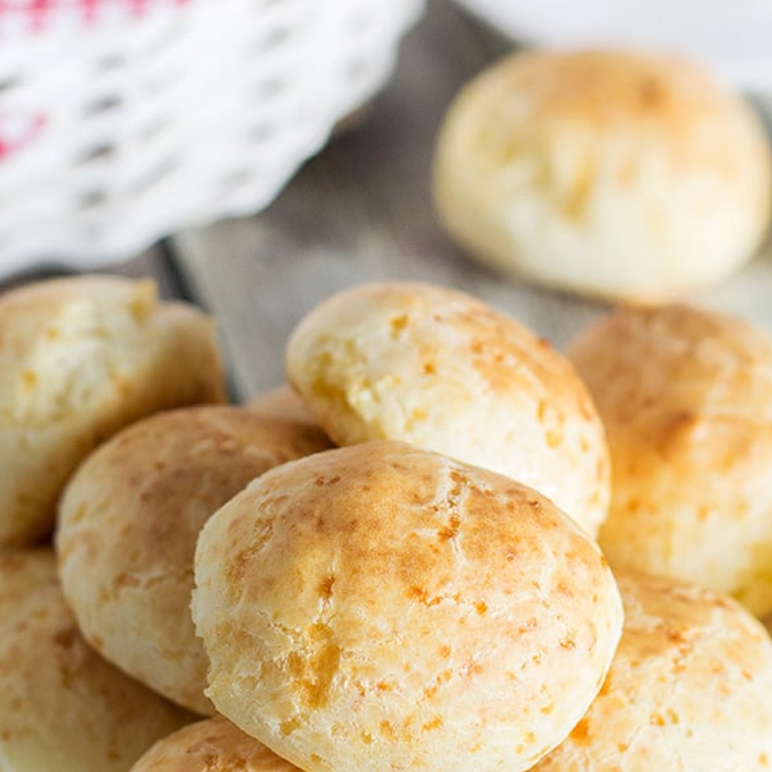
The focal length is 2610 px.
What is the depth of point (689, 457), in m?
0.424
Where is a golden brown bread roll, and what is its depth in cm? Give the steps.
Pixel: (400, 620)
Edges: (197, 581), (611, 658)
Size in pixels = √((611 - 197)² + (658 - 581)²) = 421 px
Actual size ≈ 5.8 cm
Distance from the camera = focal length · actual size / size in pixels = 2610 · 5.8 / 421 = 36.0 cm
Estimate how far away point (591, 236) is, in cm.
52.4
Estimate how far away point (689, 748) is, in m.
0.385
